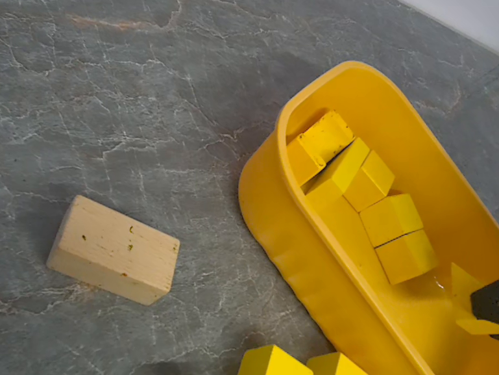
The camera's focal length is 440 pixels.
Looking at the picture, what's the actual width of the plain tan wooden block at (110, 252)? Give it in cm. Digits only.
3.7
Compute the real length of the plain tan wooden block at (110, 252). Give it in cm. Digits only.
6.0
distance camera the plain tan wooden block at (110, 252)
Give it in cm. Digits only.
21.5
